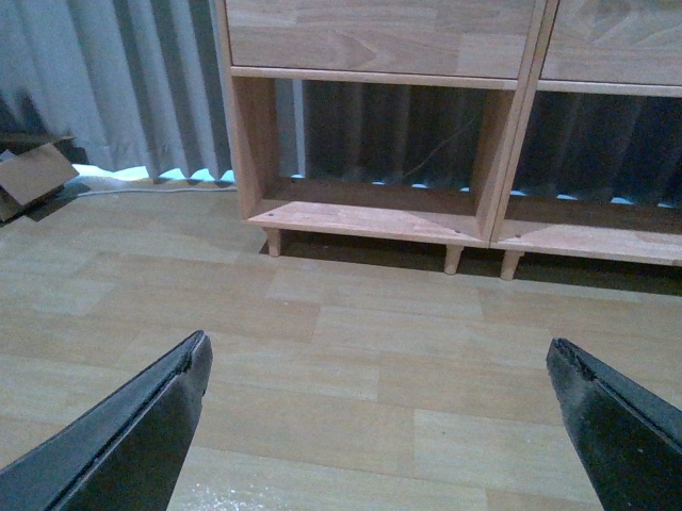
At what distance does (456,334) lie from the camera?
2.870 feet

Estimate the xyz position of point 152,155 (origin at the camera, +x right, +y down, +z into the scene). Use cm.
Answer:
(-63.9, -35.8, 144.3)

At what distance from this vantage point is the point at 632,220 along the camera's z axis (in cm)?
111.0

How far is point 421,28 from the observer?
30.78 inches

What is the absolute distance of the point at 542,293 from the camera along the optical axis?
99.0cm

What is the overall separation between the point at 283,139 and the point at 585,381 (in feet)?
4.16

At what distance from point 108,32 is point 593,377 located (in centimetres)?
151.8

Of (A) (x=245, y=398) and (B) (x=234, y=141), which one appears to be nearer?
(A) (x=245, y=398)

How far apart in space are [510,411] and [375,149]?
825mm

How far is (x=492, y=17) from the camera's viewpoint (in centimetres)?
74.6

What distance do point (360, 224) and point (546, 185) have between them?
58.8cm

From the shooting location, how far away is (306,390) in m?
0.75

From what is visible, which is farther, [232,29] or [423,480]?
[232,29]

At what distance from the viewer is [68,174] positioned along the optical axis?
1.32 m

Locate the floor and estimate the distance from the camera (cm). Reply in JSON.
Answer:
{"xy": [352, 320], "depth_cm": 90.5}

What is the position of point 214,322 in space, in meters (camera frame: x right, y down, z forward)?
(-0.264, 0.129, 0.892)

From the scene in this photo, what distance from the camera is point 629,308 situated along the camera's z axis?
94.7 centimetres
